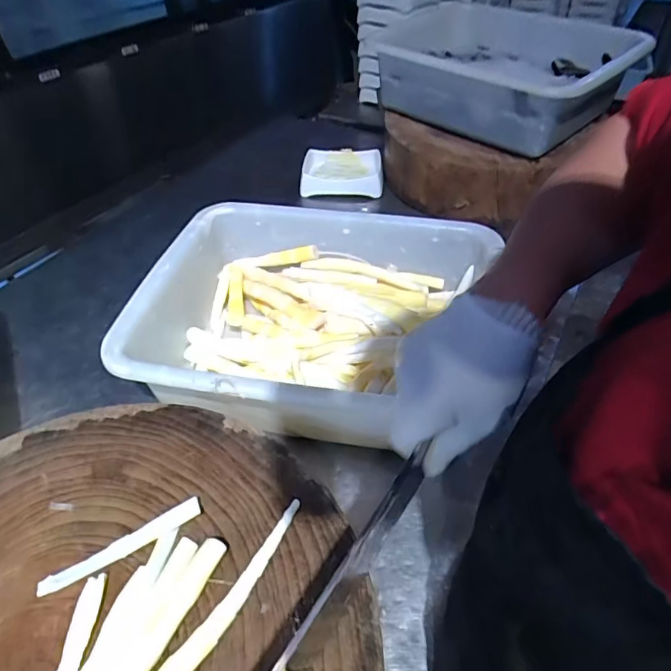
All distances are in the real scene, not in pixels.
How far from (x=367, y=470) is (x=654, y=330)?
35.6 centimetres

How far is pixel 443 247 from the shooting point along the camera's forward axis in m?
0.64

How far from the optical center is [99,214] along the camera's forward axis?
114.2cm

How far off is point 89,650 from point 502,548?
268 millimetres

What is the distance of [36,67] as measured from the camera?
0.98m

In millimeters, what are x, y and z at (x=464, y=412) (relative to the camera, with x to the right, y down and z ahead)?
(78, 46, 293)

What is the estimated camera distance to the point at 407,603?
428mm

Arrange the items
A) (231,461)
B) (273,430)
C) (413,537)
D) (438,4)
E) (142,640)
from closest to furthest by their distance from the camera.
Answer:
(142,640), (231,461), (413,537), (273,430), (438,4)

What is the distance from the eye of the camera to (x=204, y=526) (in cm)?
37.1

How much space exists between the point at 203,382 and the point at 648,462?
1.189 ft

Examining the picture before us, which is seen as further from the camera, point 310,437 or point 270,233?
point 270,233

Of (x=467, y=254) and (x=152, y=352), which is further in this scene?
(x=467, y=254)

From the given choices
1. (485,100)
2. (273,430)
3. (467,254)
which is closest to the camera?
(273,430)

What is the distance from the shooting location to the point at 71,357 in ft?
2.12

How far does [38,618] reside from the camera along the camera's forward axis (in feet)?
1.08

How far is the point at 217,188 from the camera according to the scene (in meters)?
1.19

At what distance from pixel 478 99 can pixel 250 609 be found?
2.487 feet

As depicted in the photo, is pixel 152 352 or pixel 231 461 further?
pixel 152 352

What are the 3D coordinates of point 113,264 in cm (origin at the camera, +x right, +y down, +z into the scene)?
(-37.0, -11.9, 80.9)

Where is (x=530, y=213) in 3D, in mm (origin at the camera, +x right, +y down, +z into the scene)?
(142, -89, 352)

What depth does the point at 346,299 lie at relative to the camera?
63.7 centimetres

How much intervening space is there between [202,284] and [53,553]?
14.66 inches

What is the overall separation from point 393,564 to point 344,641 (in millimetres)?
149
